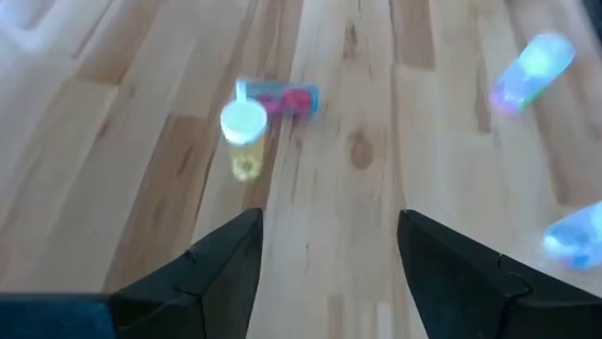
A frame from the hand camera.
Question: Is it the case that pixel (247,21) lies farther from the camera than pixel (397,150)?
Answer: Yes.

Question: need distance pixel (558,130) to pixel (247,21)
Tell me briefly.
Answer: About 30.0cm, straight-line.

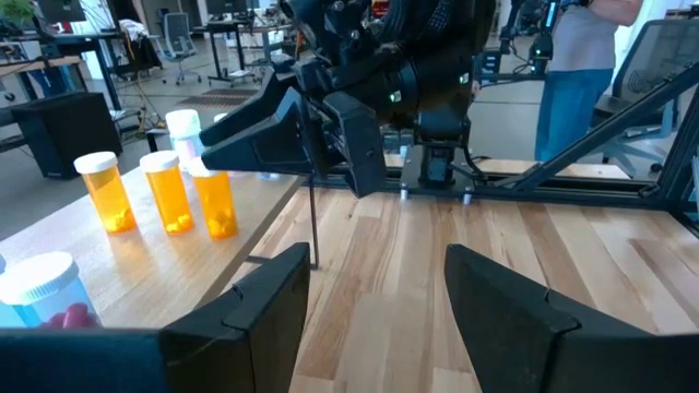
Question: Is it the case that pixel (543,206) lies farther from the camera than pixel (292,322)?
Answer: Yes.

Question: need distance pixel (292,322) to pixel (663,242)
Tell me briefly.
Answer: About 61.2cm, straight-line.

